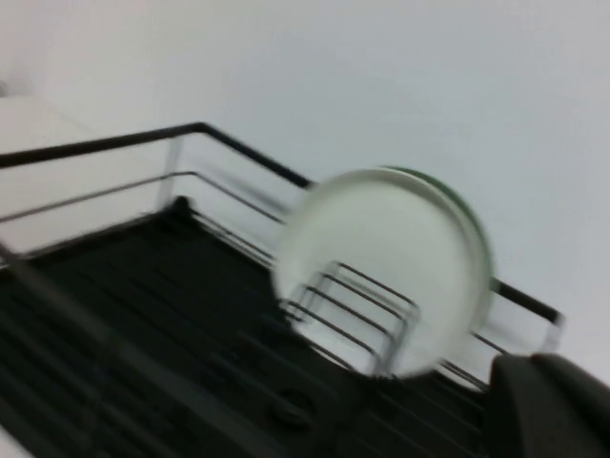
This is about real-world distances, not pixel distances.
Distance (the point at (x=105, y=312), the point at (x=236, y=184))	25.7 cm.
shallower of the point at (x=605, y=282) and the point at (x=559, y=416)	The point at (x=559, y=416).
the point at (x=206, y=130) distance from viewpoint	62.1 cm.
